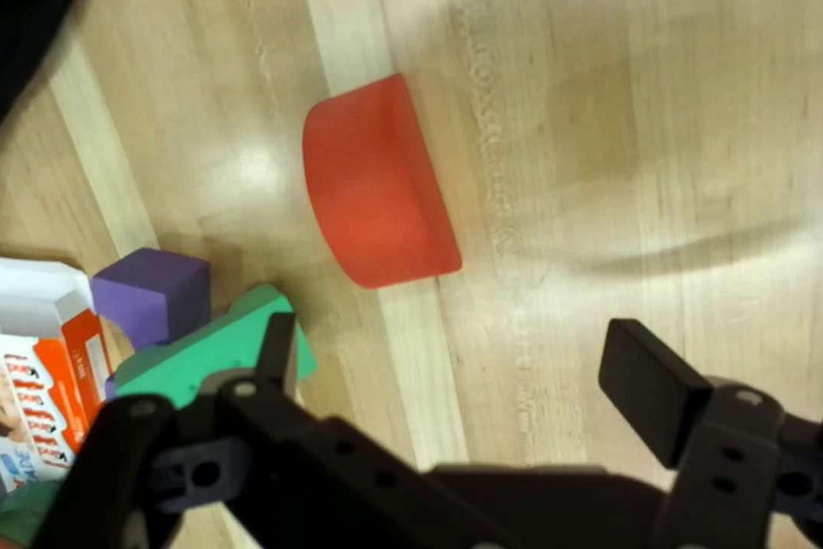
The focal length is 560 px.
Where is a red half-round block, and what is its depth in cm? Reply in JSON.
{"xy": [375, 186], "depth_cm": 18.7}
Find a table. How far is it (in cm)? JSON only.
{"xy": [738, 152], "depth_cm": 18.6}
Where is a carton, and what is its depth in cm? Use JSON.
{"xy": [37, 381], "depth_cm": 29.8}
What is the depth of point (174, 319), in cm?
24.5
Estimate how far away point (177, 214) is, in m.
0.266
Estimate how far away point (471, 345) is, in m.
0.244
